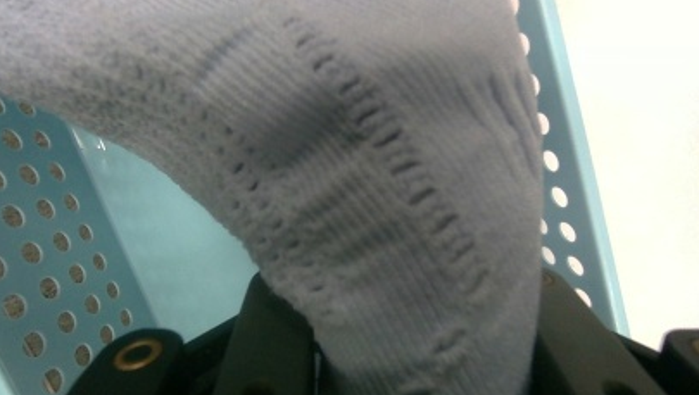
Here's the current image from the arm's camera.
the spot at pixel x=21, y=128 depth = 0.156 m
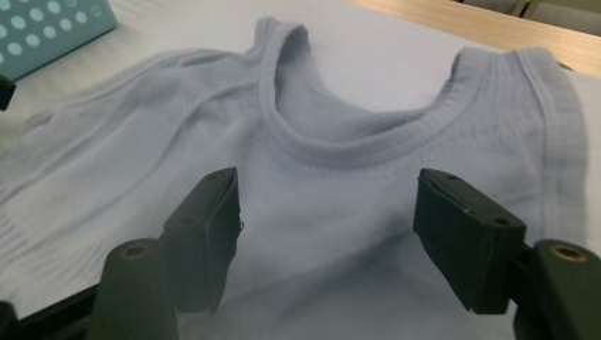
the spot at pixel x=288, y=241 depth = 0.144 m
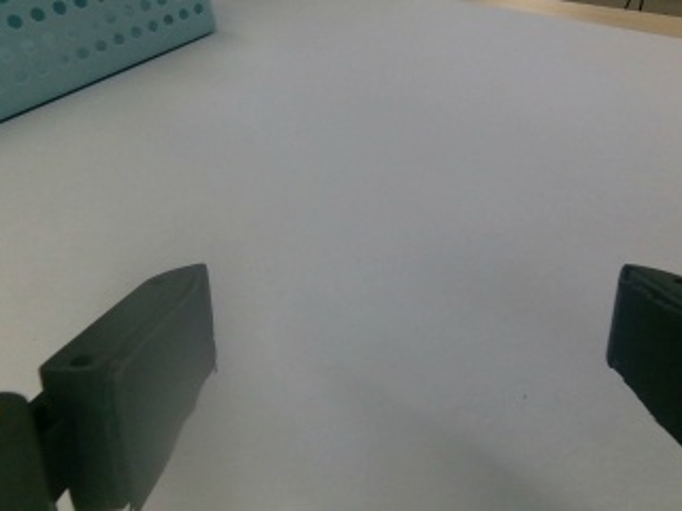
the spot at pixel x=20, y=113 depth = 0.340 m
